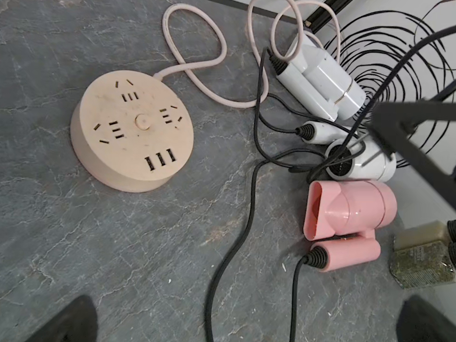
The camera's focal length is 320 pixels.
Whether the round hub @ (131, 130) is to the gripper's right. nope
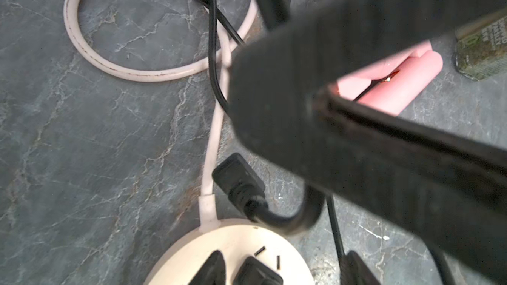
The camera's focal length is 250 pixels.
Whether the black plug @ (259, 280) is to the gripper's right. nope
